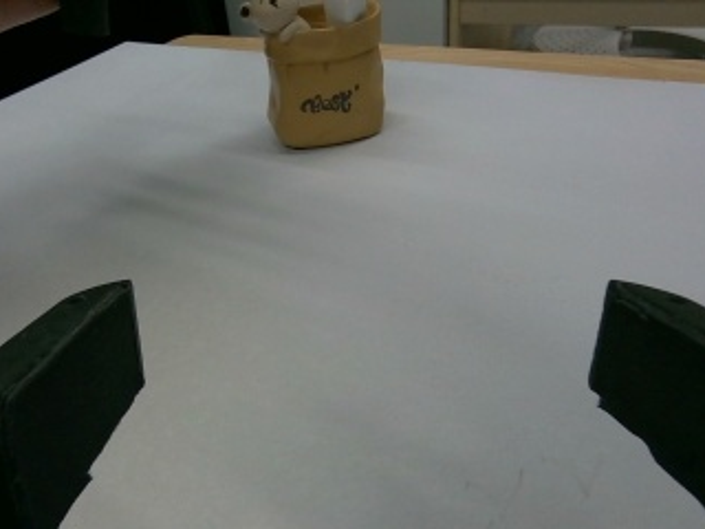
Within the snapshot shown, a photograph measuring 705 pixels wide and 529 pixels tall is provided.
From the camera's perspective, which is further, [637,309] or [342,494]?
[342,494]

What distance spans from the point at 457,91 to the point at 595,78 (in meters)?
0.097

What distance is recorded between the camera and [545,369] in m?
0.181

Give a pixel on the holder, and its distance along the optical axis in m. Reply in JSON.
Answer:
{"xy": [322, 89], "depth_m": 0.296}

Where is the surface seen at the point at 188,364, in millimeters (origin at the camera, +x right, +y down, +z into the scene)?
(-70, 43, 199)

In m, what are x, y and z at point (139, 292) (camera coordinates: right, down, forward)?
(-0.109, 0.014, 0.237)

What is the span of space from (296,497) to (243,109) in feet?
1.069

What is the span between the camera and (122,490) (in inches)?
6.30

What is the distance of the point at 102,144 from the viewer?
1.240ft

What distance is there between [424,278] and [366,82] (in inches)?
5.83

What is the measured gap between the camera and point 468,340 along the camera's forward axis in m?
0.194

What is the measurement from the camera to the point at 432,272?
226mm

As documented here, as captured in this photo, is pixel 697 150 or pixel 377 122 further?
pixel 377 122

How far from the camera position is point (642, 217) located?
239mm

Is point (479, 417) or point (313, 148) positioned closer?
point (479, 417)

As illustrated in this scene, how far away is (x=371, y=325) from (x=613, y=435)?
94 mm

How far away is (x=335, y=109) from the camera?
305 millimetres

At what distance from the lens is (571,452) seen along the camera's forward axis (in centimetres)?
15.7
